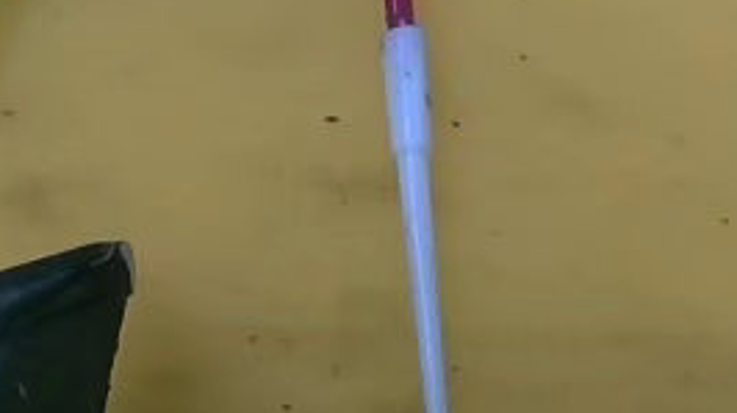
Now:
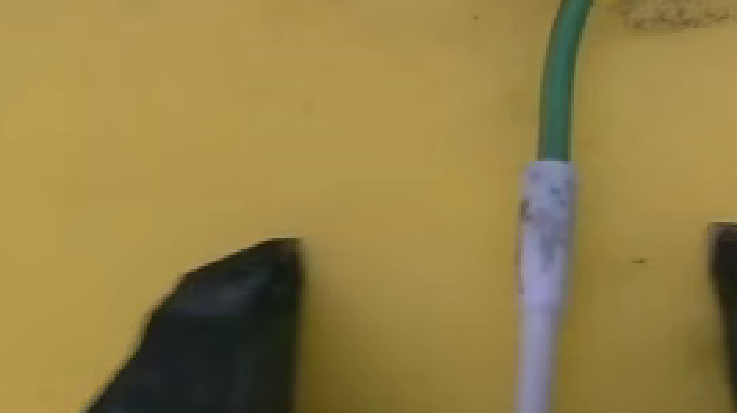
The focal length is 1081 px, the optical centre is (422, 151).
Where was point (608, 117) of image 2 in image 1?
out of view
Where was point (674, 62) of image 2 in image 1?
out of view
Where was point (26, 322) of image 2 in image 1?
out of view
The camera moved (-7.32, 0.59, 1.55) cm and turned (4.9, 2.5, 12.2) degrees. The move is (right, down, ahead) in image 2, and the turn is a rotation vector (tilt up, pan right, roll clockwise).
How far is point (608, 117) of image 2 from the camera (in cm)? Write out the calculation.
Match in image 1: out of view, so can't triangulate
Depth: about 11.4 cm
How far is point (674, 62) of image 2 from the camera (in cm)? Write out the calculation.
Match in image 1: out of view, so can't triangulate
Depth: about 11.7 cm
